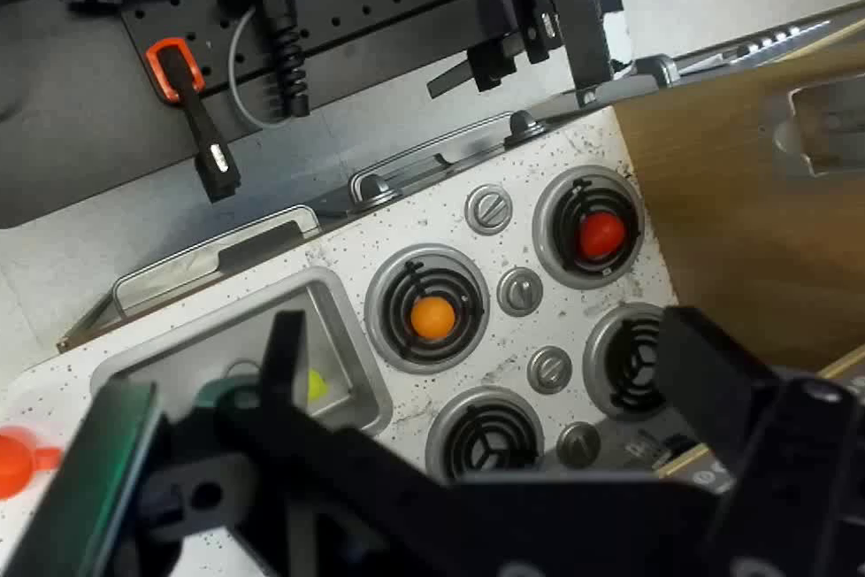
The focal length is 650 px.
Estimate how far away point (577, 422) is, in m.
0.704
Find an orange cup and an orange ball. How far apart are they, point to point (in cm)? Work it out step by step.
Orange cup: at (4, 456), depth ≈ 54.5 cm
Orange ball: at (432, 312), depth ≈ 61.3 cm
Gap across the image ≈ 38.3 cm
Depth gap = 61.3 - 54.5 = 6.8 cm
Total distance = √(gap across the image² + depth gap²) = √(38.3² + 6.8²) = 38.9 cm
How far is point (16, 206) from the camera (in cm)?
42.9
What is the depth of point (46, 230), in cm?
106.0
